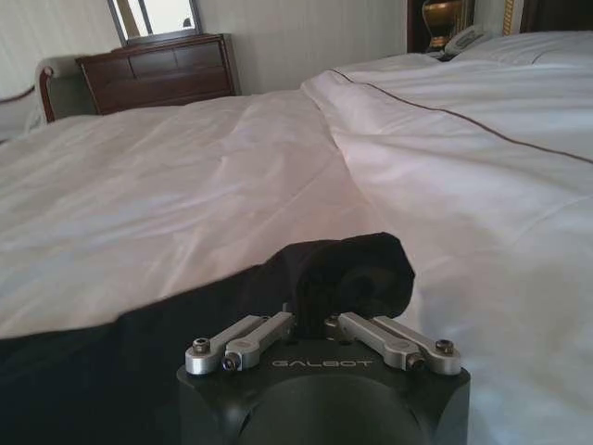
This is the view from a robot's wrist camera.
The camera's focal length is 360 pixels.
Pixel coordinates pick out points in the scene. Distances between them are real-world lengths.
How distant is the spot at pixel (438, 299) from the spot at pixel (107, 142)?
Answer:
102.0 cm
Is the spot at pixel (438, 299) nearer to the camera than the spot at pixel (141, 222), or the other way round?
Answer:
The spot at pixel (438, 299)
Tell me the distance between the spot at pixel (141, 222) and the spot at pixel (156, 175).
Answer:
16.6 cm
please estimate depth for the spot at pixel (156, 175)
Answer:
69.1 cm
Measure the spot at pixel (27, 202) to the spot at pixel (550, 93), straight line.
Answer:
85.3 cm
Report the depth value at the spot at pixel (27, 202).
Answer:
66.2 cm
